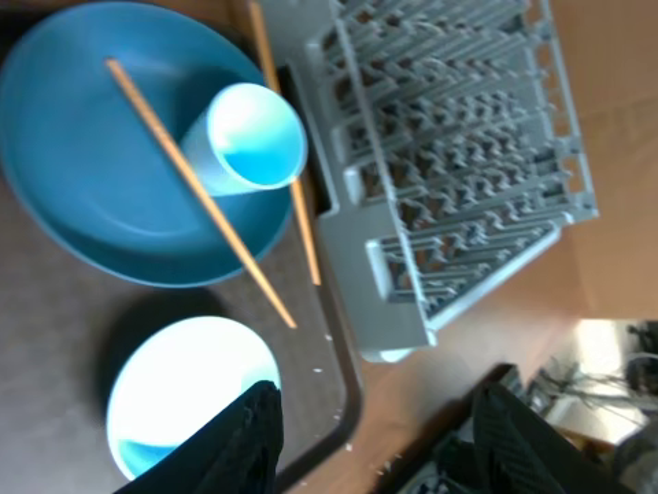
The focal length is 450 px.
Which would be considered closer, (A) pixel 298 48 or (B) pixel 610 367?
(A) pixel 298 48

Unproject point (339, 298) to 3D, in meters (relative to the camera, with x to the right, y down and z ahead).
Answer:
(0.012, 0.053, 0.456)

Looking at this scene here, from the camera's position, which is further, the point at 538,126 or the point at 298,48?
the point at 538,126

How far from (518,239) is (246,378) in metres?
0.414

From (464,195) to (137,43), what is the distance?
0.422 meters

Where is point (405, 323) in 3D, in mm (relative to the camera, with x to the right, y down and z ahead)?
(72, 72, 414)

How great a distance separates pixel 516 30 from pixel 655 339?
305.6 cm

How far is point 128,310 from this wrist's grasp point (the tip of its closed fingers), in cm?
29.2

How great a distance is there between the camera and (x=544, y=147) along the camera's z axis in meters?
0.714

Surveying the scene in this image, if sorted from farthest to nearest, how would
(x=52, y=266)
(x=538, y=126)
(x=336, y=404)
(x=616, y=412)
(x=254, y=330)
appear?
1. (x=616, y=412)
2. (x=538, y=126)
3. (x=336, y=404)
4. (x=254, y=330)
5. (x=52, y=266)

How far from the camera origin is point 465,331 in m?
0.596

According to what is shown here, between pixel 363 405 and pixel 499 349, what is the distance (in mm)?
289

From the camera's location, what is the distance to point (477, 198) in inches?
24.30

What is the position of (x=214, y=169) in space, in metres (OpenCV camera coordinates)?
(-0.078, -0.053, 0.317)

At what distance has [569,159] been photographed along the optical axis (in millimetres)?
703

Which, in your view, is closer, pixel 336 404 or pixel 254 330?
pixel 254 330

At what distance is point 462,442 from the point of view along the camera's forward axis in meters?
0.508

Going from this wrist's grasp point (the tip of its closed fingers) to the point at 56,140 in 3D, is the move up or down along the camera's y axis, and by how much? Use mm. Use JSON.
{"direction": "up", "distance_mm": 106}

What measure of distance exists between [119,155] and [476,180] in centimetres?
45.3

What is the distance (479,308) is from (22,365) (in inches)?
20.44

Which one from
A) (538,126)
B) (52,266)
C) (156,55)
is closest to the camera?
(52,266)

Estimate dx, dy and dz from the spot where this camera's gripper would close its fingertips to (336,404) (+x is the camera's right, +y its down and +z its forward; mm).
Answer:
(-1, 123, 352)

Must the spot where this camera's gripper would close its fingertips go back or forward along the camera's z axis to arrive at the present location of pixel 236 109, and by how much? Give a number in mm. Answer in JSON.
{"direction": "forward", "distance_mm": 244}

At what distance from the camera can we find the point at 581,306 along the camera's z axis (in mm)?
844

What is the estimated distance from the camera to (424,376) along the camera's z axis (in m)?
0.534

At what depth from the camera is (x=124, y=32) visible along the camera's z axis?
1.097ft

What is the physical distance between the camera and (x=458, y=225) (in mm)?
553
